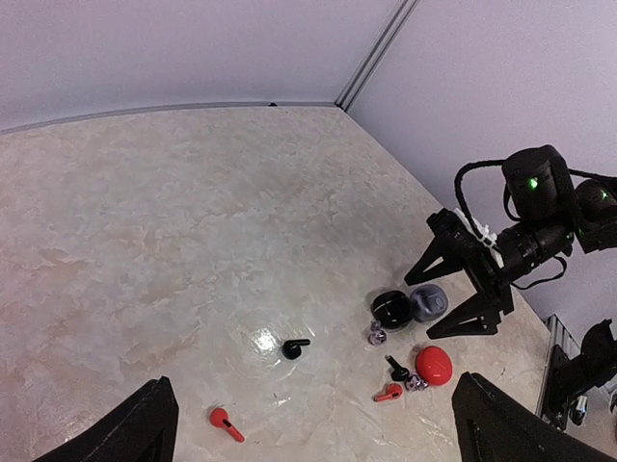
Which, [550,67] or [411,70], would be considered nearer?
[550,67]

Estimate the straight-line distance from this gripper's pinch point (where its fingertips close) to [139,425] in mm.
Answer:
51

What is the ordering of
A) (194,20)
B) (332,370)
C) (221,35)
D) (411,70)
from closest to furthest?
1. (332,370)
2. (194,20)
3. (221,35)
4. (411,70)

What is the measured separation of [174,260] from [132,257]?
0.134ft

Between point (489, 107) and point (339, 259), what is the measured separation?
1.637ft

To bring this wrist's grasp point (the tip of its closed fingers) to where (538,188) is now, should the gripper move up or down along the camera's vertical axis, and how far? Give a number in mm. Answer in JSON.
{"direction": "up", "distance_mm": 95}

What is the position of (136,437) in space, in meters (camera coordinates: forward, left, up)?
(0.070, 0.045, -0.054)

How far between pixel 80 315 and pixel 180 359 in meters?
0.092

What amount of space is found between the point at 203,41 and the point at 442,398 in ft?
1.923

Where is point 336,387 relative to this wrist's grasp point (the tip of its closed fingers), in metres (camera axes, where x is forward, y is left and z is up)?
(0.203, -0.024, -0.096)

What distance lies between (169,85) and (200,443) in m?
0.485

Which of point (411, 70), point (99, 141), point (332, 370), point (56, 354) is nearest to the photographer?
point (56, 354)

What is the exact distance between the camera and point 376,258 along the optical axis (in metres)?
0.454

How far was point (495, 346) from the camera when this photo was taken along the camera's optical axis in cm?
44.9

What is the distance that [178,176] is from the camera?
0.383m

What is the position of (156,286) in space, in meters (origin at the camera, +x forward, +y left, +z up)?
(0.281, 0.136, -0.049)

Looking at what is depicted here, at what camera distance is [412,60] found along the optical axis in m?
0.698

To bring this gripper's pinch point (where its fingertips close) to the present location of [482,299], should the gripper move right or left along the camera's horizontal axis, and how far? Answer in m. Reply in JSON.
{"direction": "right", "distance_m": 0.179}

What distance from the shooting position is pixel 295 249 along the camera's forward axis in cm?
39.4

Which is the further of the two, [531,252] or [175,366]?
[531,252]

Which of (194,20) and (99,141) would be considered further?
(194,20)

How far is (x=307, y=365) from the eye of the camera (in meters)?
0.300

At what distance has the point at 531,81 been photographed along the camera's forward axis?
543mm

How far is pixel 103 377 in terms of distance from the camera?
8.15 inches

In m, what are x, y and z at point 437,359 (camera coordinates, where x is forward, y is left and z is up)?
(0.352, -0.146, -0.146)

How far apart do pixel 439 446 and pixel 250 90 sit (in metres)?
0.635

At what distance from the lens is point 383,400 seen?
30.8 cm
